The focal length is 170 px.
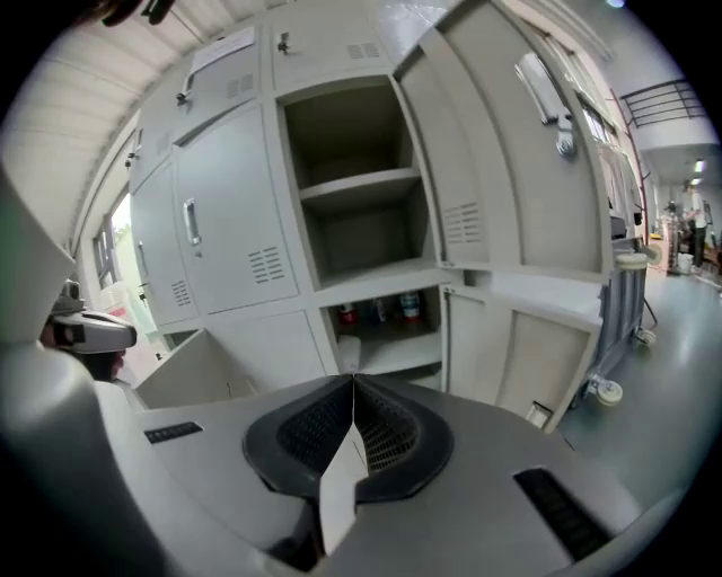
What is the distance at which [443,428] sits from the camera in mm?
46

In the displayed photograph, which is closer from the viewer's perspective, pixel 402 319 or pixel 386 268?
pixel 386 268

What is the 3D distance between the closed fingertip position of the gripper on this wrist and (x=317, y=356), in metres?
0.28

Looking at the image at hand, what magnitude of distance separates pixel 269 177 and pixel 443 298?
41.1cm

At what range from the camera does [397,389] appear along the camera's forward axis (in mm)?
78

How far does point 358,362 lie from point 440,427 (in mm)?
435

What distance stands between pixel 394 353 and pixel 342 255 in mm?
432

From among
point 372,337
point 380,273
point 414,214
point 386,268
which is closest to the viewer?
point 380,273

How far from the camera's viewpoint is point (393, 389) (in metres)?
0.08

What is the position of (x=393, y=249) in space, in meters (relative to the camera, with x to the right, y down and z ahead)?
(0.135, -0.166, 0.689)

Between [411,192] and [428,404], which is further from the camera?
[411,192]

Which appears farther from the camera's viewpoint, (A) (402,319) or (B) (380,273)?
(A) (402,319)

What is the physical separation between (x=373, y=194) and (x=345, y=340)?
445 millimetres

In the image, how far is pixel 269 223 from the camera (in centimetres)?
28.8

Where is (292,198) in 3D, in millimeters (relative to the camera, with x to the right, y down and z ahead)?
(-125, -168, 282)

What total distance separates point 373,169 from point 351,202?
0.29 m

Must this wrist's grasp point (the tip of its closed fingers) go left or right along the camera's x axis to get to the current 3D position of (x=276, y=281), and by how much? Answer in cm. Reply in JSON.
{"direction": "left", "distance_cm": 15.7}

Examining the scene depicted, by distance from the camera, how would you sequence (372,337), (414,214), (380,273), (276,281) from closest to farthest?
(276,281) < (380,273) < (414,214) < (372,337)

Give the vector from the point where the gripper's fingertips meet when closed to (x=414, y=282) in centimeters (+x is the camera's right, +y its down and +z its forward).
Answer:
(10.9, -6.7, 20.7)

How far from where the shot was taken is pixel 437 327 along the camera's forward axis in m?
0.50

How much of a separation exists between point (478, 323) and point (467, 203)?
203 millimetres

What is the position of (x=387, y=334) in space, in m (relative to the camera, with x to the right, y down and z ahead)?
(0.094, 0.155, 0.577)

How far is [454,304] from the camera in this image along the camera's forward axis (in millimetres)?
320

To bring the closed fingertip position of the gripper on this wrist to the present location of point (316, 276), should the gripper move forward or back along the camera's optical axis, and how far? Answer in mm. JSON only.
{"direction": "forward", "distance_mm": 221}

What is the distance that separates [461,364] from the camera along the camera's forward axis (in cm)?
32.8

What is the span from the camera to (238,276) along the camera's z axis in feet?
1.03

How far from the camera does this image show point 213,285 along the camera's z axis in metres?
0.32
